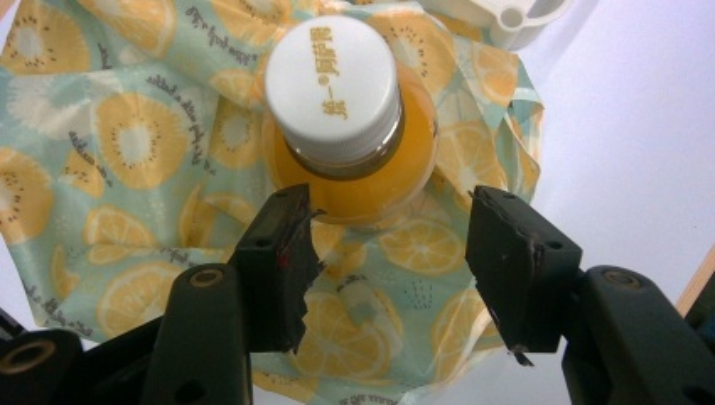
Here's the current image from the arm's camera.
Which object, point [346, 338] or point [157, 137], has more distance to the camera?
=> point [157, 137]
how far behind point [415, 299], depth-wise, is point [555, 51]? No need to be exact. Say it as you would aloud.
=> six centimetres
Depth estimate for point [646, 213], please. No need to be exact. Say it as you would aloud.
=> twenty-three centimetres
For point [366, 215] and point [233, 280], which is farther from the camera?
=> point [366, 215]
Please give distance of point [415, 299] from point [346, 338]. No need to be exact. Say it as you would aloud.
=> five centimetres
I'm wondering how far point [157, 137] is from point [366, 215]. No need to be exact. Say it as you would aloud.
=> thirteen centimetres
